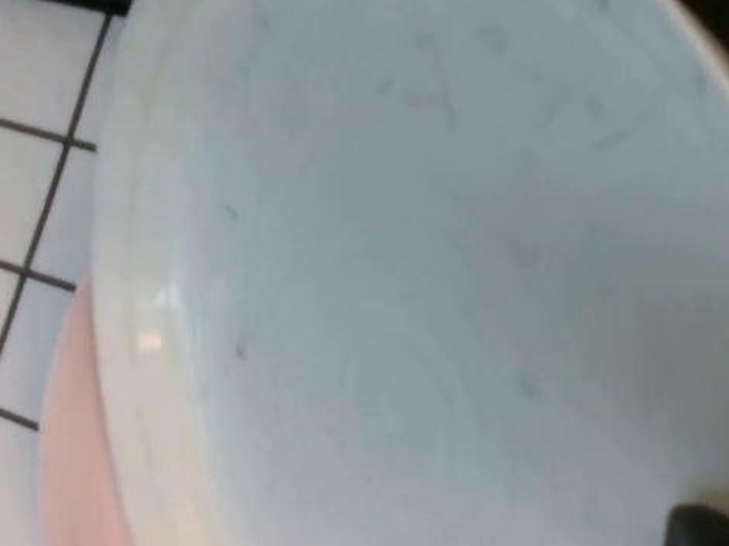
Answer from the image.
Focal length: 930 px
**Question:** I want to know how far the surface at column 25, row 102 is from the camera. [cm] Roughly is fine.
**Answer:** 33

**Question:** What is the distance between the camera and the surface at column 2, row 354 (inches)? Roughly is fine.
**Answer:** 13

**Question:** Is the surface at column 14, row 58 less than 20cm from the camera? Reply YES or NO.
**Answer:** NO

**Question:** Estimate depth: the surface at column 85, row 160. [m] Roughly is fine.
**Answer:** 0.31

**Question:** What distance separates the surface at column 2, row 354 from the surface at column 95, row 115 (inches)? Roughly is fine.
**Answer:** 3

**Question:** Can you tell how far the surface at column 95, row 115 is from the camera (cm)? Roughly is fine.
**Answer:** 32

